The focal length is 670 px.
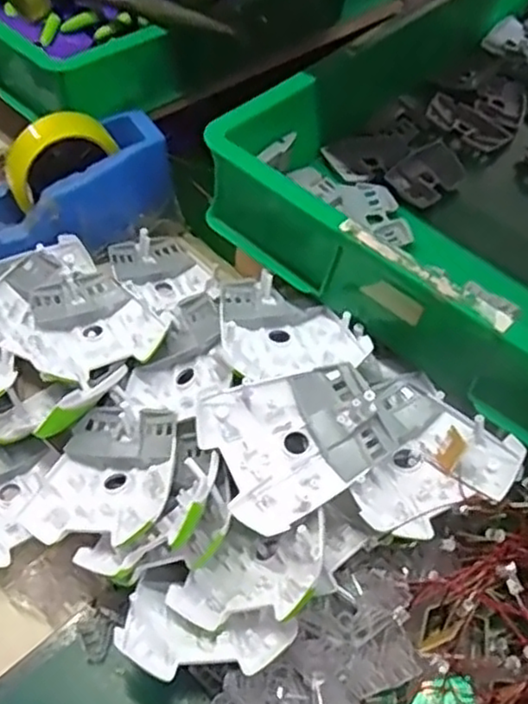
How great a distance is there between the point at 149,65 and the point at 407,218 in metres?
0.282

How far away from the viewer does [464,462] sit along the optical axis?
415 mm

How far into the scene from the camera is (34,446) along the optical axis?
1.568 ft

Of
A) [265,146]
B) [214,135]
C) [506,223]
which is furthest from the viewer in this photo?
[506,223]

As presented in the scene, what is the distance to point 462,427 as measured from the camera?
1.422ft

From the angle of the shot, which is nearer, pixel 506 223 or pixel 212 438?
pixel 212 438

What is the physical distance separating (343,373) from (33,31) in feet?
1.572

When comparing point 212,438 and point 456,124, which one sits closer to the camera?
point 212,438

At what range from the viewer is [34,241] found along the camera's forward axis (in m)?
0.561

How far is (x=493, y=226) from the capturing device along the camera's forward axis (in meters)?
0.580

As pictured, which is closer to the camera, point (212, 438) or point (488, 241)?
point (212, 438)

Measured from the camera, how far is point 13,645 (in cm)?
40.1

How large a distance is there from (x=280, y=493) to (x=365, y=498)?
0.170 feet

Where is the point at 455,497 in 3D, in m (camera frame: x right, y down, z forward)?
(0.113, 0.088, 0.402)

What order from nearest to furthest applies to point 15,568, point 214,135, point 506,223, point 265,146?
point 15,568, point 214,135, point 265,146, point 506,223

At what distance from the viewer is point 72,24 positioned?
66.9cm

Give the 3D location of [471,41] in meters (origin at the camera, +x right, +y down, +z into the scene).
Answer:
(0.192, -0.287, 0.691)

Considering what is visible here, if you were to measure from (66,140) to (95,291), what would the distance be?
0.124 meters

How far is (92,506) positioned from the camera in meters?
0.420

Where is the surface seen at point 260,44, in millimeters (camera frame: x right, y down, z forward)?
(-7, -311, 733)

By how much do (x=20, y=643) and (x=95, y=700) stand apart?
62 mm

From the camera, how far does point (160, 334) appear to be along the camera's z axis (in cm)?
50.0

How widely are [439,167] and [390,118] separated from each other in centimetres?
7.4
